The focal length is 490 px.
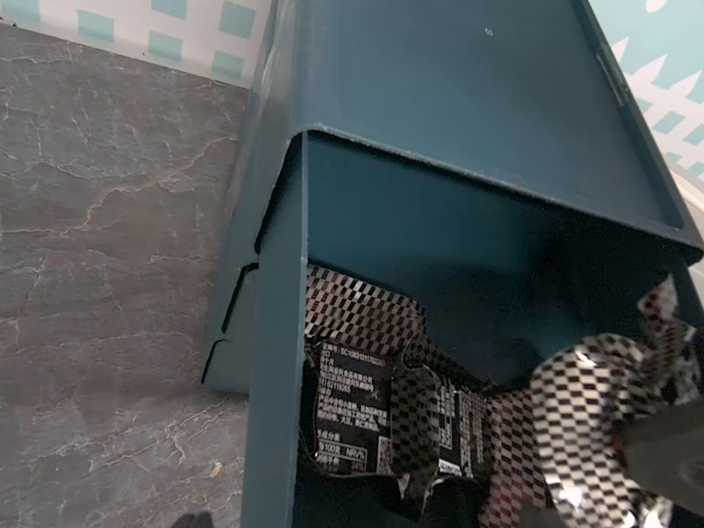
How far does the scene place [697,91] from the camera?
0.60 metres

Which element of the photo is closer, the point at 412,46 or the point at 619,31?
the point at 412,46

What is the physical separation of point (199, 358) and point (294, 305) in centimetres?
22.4

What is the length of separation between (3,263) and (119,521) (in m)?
0.17

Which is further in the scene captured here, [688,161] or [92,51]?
[688,161]

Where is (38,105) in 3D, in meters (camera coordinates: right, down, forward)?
(-0.243, -0.115, 0.386)

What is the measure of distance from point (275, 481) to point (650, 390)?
0.379ft

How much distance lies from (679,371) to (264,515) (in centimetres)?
13.2

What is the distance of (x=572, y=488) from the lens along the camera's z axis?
0.477 ft

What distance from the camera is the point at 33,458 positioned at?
0.27 metres

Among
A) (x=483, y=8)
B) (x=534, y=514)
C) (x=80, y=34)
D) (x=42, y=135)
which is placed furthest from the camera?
(x=80, y=34)

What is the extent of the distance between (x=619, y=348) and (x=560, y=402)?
0.085ft

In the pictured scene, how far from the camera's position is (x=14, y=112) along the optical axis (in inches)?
14.76

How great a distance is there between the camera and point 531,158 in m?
0.20

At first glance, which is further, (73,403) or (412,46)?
(73,403)

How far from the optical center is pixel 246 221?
208 mm

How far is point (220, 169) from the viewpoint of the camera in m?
0.42

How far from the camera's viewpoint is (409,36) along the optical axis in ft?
0.69

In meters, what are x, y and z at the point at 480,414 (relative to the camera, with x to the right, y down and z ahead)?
(0.050, 0.055, 0.190)

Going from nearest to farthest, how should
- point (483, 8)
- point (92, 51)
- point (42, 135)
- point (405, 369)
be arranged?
1. point (405, 369)
2. point (483, 8)
3. point (42, 135)
4. point (92, 51)

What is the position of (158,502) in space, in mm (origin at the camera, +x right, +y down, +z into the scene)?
(-111, 129, 284)

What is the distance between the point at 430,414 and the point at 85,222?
29.7cm

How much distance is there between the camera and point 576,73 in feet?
0.85
